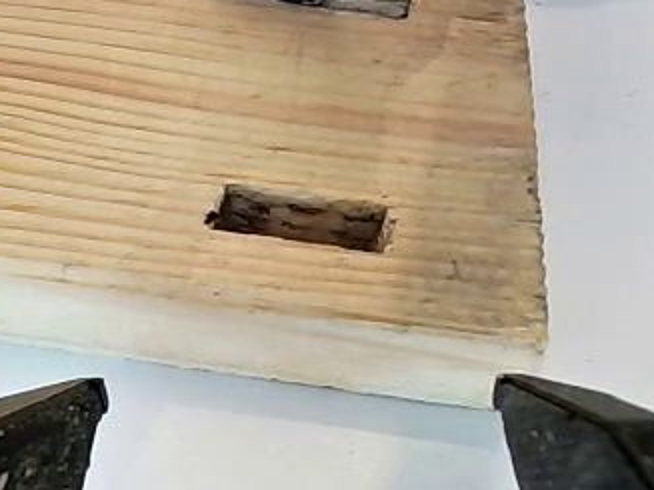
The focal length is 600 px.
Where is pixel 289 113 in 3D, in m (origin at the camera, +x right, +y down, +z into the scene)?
(-0.010, -0.033, 0.162)

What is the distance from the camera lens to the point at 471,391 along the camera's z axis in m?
0.130

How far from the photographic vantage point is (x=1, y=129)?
14.8 centimetres

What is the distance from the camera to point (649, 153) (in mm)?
202

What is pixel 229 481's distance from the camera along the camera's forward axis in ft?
0.387

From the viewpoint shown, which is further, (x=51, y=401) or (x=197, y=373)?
(x=197, y=373)

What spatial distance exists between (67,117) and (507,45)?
12.2 centimetres

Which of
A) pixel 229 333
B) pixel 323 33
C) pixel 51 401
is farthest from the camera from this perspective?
pixel 323 33

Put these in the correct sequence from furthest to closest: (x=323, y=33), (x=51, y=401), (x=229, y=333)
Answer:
(x=323, y=33), (x=229, y=333), (x=51, y=401)

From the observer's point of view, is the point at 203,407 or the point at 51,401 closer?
the point at 51,401

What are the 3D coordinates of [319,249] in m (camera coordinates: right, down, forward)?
(-0.002, 0.001, 0.133)

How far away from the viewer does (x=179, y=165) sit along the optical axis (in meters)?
0.146

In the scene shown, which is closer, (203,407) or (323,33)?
(203,407)

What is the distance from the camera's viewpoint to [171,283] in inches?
4.84

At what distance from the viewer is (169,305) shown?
0.398 ft

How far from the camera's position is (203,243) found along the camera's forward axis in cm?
13.1

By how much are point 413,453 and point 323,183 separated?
65mm

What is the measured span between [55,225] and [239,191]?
0.041 metres

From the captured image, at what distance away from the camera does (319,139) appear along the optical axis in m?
0.156

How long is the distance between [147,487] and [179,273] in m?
0.045

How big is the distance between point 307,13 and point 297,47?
17 mm

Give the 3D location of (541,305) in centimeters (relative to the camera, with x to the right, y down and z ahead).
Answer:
(4.4, 1.3, 12.8)

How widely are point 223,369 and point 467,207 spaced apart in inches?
2.63
